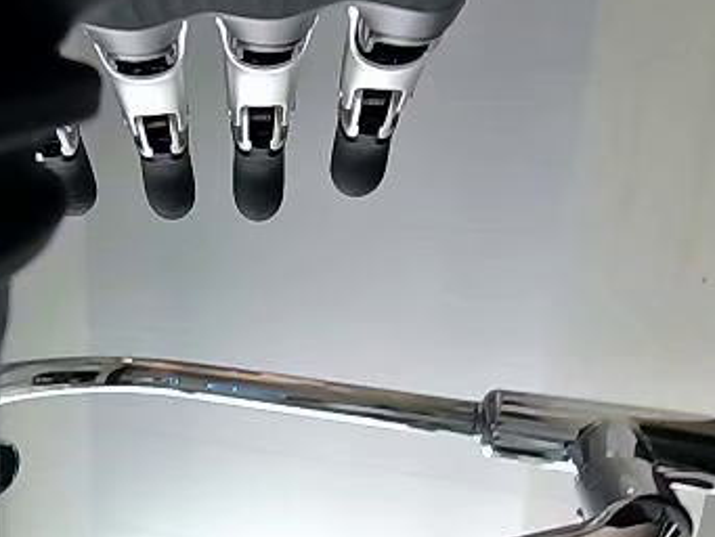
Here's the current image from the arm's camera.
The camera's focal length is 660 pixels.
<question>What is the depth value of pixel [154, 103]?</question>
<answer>0.156 meters.</answer>
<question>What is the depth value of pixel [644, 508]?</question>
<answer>0.333 meters.</answer>
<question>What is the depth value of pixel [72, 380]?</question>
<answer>0.402 meters.</answer>
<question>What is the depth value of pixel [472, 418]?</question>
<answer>0.404 meters.</answer>
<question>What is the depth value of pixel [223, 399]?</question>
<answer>0.403 meters.</answer>
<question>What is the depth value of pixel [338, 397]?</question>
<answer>0.403 meters.</answer>
